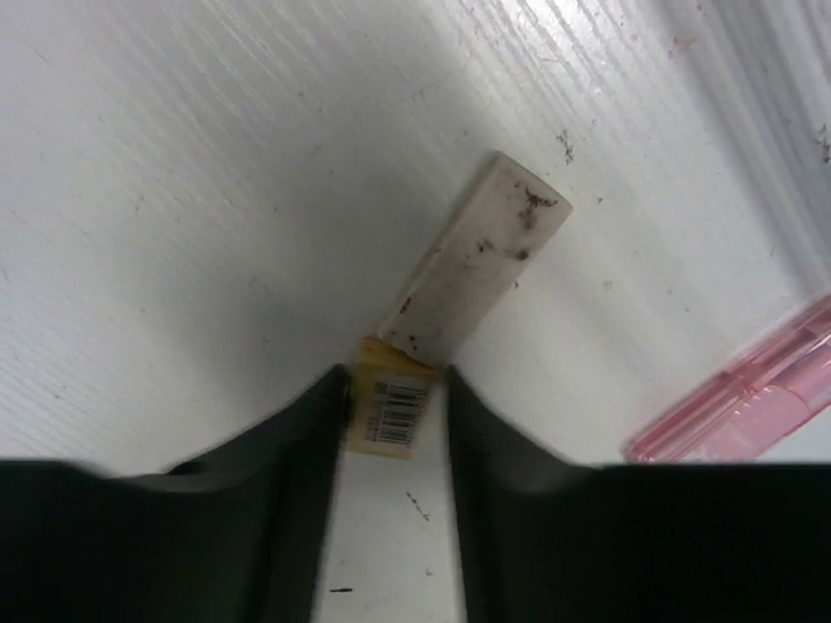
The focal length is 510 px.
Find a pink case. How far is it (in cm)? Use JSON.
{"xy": [755, 403], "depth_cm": 14.3}
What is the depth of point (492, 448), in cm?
8.6
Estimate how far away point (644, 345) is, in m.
0.145
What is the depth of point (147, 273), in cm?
13.4
